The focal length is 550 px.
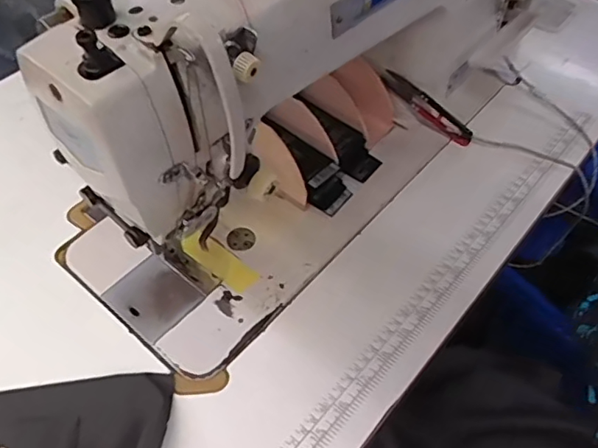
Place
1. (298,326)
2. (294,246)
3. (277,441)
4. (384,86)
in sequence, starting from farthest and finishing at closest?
(384,86) > (294,246) > (298,326) > (277,441)

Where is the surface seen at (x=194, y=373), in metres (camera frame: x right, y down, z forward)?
(-0.077, 0.110, 0.402)

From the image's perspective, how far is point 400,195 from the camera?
0.505 metres

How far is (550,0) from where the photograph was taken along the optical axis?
64.6 cm

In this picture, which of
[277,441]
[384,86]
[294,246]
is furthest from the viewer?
[384,86]

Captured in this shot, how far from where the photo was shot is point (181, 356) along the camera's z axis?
40.9 cm

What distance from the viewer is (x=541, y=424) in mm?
523

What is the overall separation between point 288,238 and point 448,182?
0.530ft

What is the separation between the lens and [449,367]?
57.1 cm

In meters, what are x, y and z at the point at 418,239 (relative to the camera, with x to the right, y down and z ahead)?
(0.104, 0.014, 0.474)

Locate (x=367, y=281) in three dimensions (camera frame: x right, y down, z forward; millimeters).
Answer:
(56, 47, 445)

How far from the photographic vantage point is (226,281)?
1.479 feet

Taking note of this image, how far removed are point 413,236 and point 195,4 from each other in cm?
27.2

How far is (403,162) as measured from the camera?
53.4cm

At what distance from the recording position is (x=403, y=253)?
464mm

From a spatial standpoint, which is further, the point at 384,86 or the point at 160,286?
the point at 384,86

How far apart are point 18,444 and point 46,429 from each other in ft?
0.061

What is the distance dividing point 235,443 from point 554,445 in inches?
12.72

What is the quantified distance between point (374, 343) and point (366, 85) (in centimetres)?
25.4

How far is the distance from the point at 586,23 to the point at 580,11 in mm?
17

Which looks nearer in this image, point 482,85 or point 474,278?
point 474,278

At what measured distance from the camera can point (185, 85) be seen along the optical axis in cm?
28.8

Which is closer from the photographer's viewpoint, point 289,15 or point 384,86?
point 289,15
